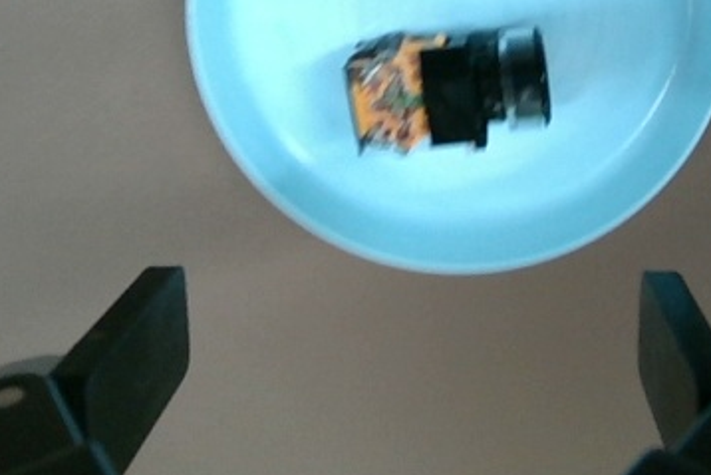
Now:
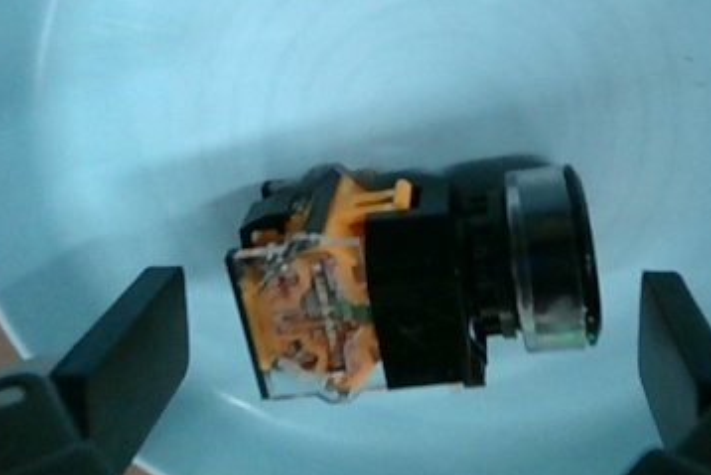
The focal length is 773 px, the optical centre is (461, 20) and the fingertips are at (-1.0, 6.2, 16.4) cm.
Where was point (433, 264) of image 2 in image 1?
[457, 73]
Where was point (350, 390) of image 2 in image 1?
[409, 149]
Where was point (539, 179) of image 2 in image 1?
[518, 34]
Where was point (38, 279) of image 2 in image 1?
[233, 91]
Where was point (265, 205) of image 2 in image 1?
[360, 47]
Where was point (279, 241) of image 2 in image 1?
[371, 59]
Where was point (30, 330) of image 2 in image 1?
[229, 117]
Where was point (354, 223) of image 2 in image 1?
[413, 52]
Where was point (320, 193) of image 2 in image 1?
[393, 42]
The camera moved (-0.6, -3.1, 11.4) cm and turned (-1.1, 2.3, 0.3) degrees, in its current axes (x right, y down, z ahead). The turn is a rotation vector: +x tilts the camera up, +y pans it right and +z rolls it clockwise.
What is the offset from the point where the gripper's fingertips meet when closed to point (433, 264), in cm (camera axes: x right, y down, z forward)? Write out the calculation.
In image 1: (457, 73)
Lens distortion: small
Corrected for the turn = (457, 73) rotated by (1.1, -2.3, -0.3) degrees = (426, 58)
Parallax in y = 58 - 264 = -206 px
Pixels from centre = 58 - 20 = 38 px
Depth = (focal length · move down - pixels from centre · move ahead) / parallax = (773 · (-3.1) - 38 · 11.4) / (-206) = (-2396.3 - 433.2) / (-206) = -2829.5 / (-206) = 13.7 cm
Right of the camera = (x - centre x) · depth / focal length = (433 - 461) · 13.7 / 773 = -0.5 cm
Down from the camera = (y - centre y) · depth / focal length = (264 - 20) · 13.7 / 773 = 4.3 cm
From the fingertips = (right, down, depth) - fingertips = (-0.5, 4.3, 13.7) - (-1.0, 6.2, 16.4) = (0.5, -1.9, -2.7) cm
Between the fingers? no
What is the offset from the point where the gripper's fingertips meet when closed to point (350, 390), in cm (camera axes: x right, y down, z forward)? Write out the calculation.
In image 1: (409, 149)
Lens distortion: small
Corrected for the turn = (409, 149) rotated by (1.1, -2.3, -0.3) degrees = (379, 135)
Parallax in y = 135 - 390 = -255 px
Pixels from centre = 135 - 20 = 115 px
Depth = (focal length · move down - pixels from centre · move ahead) / parallax = (773 · (-3.1) - 115 · 11.4) / (-255) = (-2396.3 - 1311) / (-255) = -3707.3 / (-255) = 14.5 cm
Right of the camera = (x - centre x) · depth / focal length = (350 - 461) · 14.5 / 773 = -2.1 cm
Down from the camera = (y - centre y) · depth / focal length = (390 - 20) · 14.5 / 773 = 6.9 cm
From the fingertips = (right, down, depth) - fingertips = (-2.1, 6.9, 14.5) - (-1.0, 6.2, 16.4) = (-1.1, 0.7, -1.9) cm
Between the fingers? yes
